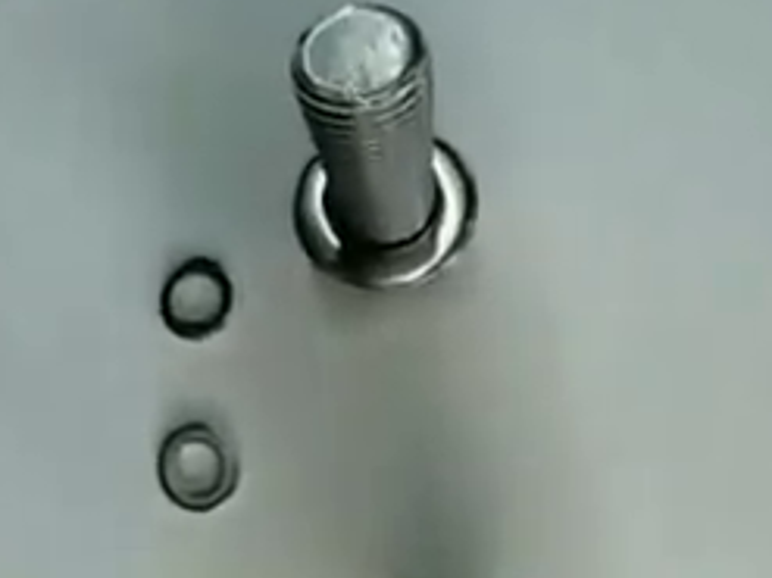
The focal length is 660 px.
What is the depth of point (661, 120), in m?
0.148
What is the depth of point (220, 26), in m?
0.153
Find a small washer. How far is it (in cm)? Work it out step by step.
Position in the image: (195, 292)
Edges: (168, 328), (224, 272)
Apparent span = sqrt((224 - 168)^2 + (328 - 272)^2) = 79 px
True span: about 1.8 cm
Depth = focal length * true span / apparent span = 660 * 1.8 / 79 = 15.0 cm
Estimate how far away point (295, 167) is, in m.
0.146
